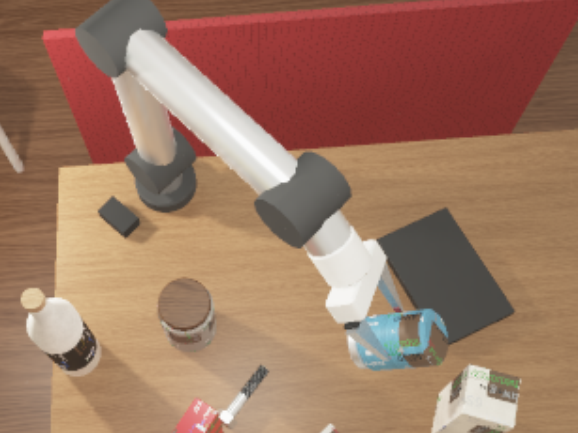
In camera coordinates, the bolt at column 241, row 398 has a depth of 4ft.
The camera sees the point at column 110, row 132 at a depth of 6ft.
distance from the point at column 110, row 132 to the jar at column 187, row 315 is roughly 2ft
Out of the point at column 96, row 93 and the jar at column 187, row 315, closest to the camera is the jar at column 187, row 315.
